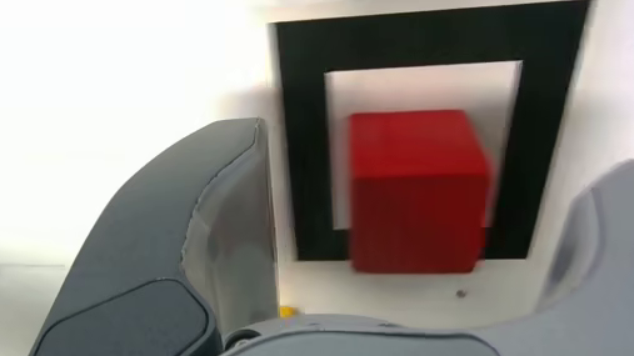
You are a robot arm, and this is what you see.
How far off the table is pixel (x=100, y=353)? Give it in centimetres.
12.0
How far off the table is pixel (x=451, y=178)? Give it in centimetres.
3.8
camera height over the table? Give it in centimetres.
15.8
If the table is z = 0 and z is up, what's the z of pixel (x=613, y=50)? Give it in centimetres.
0.0
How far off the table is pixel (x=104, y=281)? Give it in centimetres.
10.8
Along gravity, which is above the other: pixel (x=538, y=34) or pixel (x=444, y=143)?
pixel (x=444, y=143)
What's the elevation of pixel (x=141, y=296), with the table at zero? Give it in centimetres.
11.0
